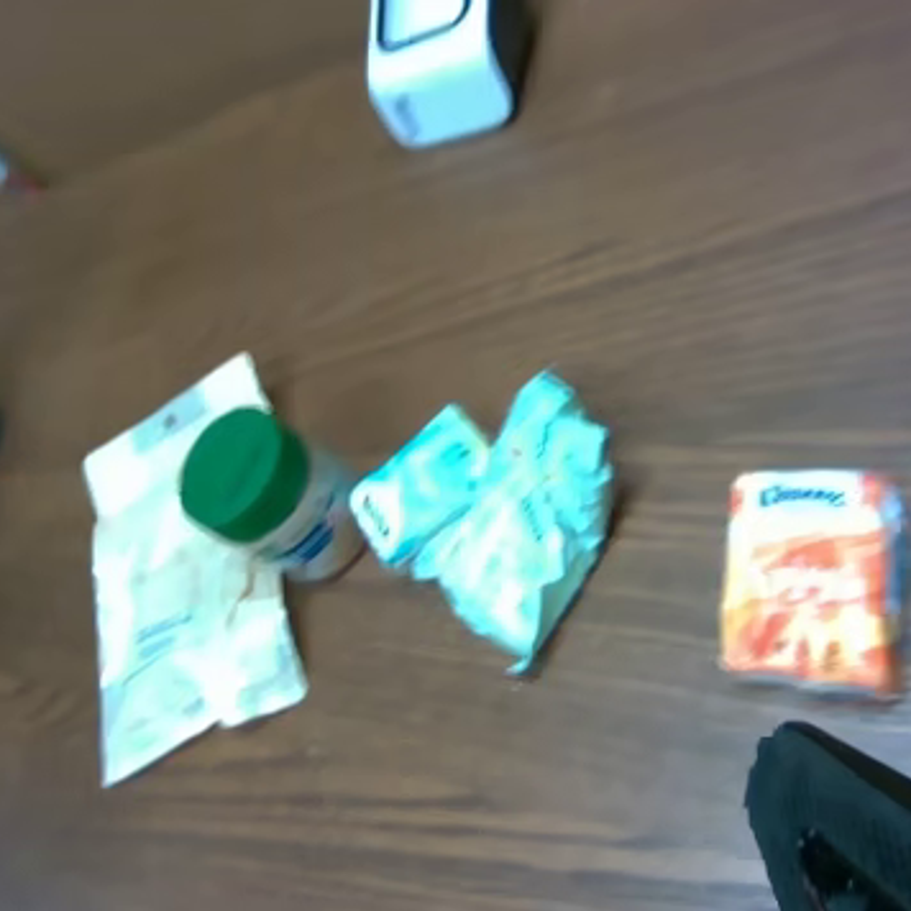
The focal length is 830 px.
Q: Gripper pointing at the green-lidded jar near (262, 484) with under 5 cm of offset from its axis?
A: no
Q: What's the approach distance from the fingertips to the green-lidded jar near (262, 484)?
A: About 27.6 cm, forward only.
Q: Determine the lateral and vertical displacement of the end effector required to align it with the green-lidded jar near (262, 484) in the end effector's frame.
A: It's 4.8 cm to the left and 10.2 cm down in the gripper's frame.
